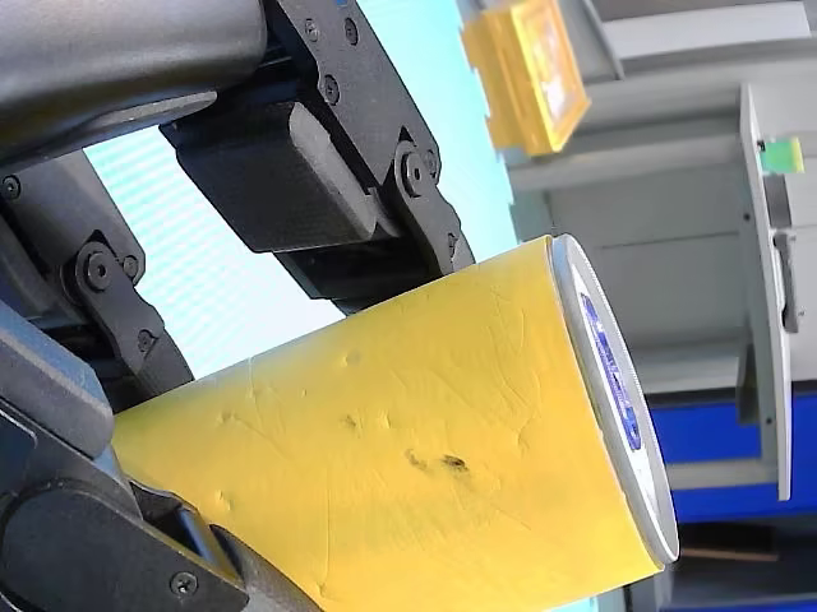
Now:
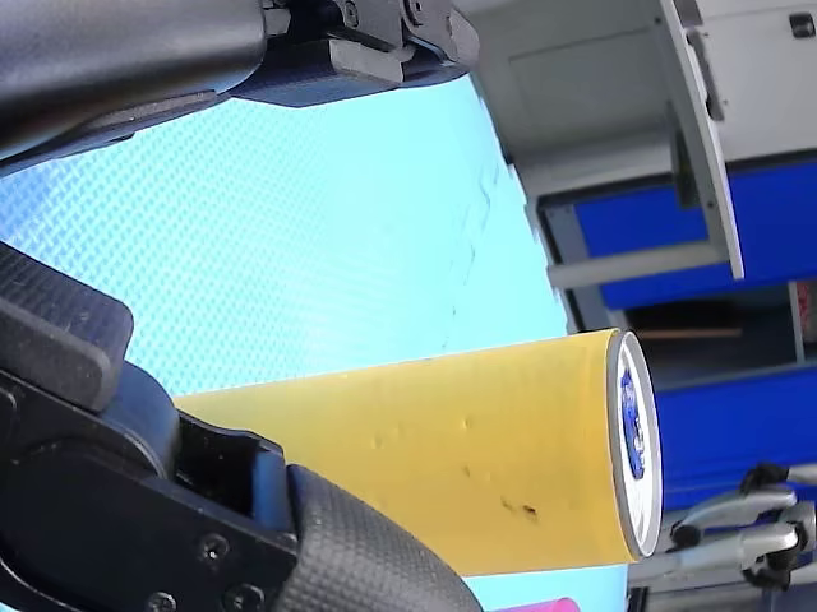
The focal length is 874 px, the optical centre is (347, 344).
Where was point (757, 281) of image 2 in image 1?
[801, 506]
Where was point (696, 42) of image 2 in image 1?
[782, 246]
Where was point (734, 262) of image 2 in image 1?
[782, 483]
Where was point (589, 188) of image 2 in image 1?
[652, 395]
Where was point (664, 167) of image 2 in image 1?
[730, 382]
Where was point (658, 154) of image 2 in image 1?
[726, 368]
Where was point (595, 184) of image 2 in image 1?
[659, 392]
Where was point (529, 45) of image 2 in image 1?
[616, 237]
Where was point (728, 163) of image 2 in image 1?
[794, 382]
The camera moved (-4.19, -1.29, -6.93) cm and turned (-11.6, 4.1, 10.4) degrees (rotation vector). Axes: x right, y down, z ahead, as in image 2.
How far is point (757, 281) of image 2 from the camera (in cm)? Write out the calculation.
In image 1: (801, 506)
Lens distortion: too large to triangulate
Depth ≈ 260.2 cm
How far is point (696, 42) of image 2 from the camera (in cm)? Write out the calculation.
In image 1: (782, 246)
Lens distortion: too large to triangulate
Depth ≈ 155.9 cm
